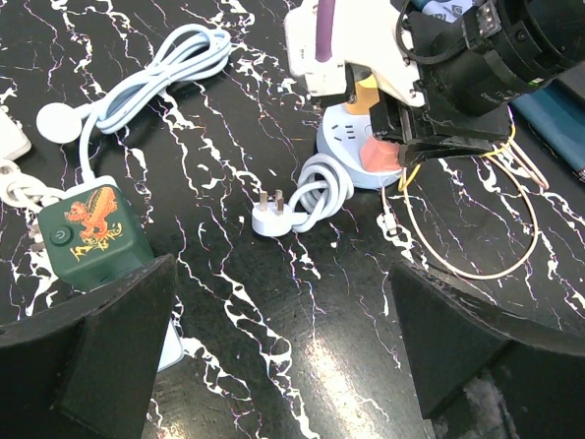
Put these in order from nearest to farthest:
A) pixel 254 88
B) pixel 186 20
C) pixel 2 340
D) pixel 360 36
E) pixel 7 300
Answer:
1. pixel 2 340
2. pixel 360 36
3. pixel 7 300
4. pixel 254 88
5. pixel 186 20

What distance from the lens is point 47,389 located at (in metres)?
0.068

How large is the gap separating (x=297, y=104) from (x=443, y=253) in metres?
0.220

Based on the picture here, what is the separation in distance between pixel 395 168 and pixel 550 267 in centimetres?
18.8

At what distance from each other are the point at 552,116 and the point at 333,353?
0.372m

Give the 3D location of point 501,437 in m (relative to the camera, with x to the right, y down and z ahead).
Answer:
(0.042, 0.044, 0.077)

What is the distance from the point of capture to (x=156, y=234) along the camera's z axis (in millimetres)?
350

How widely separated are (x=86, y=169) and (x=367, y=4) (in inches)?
11.12

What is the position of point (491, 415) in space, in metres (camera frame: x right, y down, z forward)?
(0.041, 0.041, 0.079)

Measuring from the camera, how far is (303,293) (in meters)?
0.343

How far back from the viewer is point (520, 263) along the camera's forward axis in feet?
1.231

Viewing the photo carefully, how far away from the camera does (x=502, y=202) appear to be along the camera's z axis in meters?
0.402

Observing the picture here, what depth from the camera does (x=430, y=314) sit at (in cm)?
11.2

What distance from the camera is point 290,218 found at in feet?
1.123

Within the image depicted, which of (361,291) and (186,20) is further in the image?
(186,20)

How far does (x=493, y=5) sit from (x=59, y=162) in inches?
14.80

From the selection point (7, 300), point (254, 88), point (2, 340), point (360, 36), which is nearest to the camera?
point (2, 340)

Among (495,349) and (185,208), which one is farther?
(185,208)

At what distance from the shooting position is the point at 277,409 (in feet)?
0.998

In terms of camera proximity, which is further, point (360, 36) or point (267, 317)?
point (267, 317)

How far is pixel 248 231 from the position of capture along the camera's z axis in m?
0.360

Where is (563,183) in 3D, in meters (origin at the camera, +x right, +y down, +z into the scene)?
(0.299, -0.039, 0.419)

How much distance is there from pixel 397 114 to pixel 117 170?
0.899ft
